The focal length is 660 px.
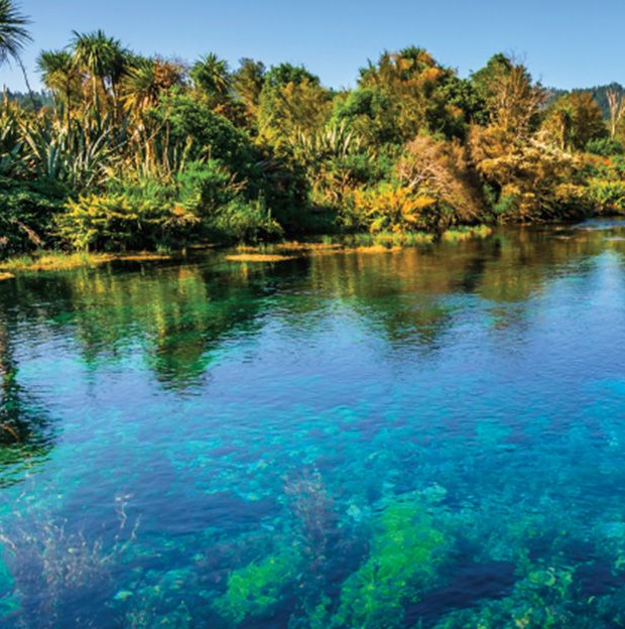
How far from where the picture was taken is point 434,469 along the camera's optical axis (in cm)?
932

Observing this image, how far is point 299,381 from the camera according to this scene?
13357mm

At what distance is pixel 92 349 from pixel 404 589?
11.5 meters

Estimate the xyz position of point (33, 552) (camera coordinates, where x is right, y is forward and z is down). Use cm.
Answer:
(-316, 760, 271)

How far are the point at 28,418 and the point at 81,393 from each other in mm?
1416

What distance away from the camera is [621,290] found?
21.8 meters

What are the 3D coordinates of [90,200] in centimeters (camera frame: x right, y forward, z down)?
(-1039, 3165, -534)

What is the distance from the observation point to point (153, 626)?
6.26 meters

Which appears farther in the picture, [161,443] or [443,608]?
[161,443]

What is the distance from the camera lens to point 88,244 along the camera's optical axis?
32.2 meters

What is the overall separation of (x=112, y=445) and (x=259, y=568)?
170 inches

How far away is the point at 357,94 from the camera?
180ft

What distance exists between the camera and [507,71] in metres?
68.7

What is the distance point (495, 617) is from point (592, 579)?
1275 millimetres

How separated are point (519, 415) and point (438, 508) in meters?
3.48

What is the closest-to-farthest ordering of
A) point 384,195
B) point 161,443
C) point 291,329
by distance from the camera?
1. point 161,443
2. point 291,329
3. point 384,195

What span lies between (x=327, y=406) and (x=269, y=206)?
1174 inches

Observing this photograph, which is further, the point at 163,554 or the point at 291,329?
the point at 291,329

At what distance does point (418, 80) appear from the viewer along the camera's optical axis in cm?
5558

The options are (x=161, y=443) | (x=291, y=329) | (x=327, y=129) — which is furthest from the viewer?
(x=327, y=129)

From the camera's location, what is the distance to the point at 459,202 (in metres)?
47.5

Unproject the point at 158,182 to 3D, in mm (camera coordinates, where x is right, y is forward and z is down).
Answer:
(-8010, 35189, -6860)

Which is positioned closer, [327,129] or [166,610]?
[166,610]
